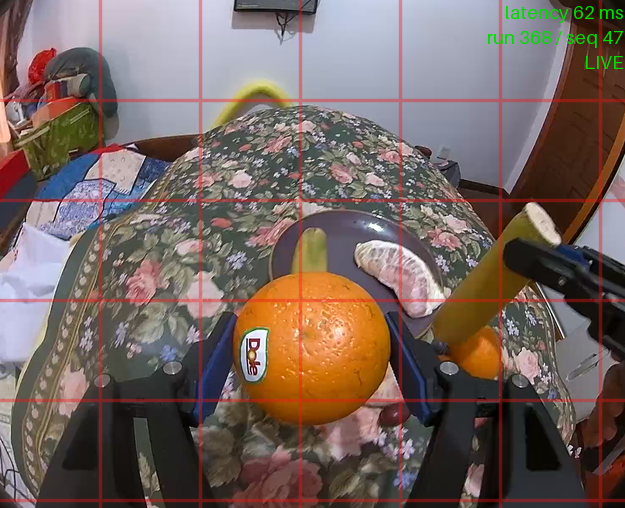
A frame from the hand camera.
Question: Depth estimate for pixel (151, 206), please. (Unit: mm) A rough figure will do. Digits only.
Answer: 413

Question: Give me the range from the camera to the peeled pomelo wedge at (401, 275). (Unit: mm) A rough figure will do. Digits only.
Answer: 272

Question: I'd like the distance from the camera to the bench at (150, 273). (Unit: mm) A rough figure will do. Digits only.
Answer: 231

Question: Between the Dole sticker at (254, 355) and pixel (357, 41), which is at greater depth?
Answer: pixel (357, 41)

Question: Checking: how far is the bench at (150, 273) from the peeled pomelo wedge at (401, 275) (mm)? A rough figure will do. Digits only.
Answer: 266

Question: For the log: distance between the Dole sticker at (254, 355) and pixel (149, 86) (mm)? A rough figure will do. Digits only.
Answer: 1604

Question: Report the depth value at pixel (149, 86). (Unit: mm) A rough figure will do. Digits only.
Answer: 1014

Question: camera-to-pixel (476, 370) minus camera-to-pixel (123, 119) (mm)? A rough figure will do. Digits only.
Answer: -931

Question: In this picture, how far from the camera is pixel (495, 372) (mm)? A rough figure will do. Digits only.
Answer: 173

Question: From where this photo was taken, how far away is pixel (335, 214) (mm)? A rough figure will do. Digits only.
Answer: 341

